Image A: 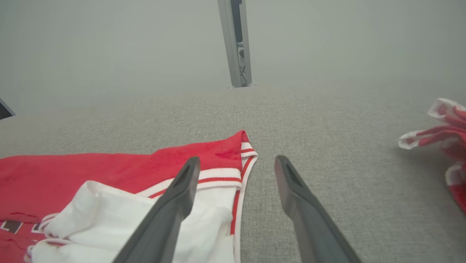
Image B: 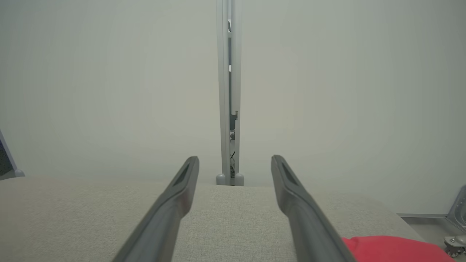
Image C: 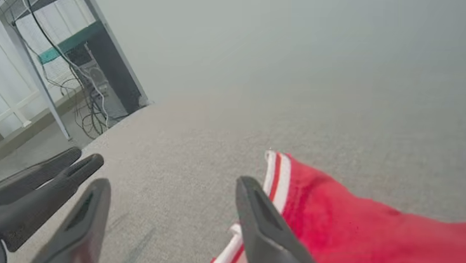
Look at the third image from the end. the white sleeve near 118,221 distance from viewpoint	13 centimetres
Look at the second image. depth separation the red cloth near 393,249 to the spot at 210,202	16 centimetres
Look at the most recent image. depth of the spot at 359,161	25 centimetres
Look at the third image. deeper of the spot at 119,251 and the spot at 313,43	the spot at 313,43
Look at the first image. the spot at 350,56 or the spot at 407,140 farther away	the spot at 350,56
